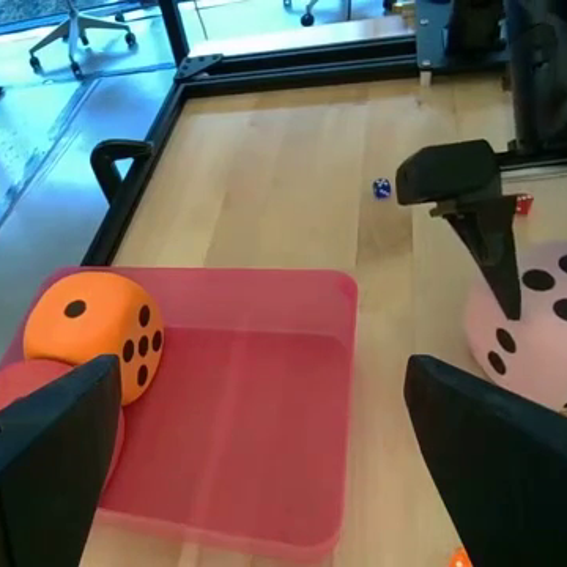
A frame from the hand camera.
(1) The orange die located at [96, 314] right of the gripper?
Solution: No
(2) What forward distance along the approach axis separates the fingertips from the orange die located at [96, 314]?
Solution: About 23.9 centimeters along the axis.
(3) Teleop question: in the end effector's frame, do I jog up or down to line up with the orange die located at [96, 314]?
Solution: It's down in the gripper's frame.
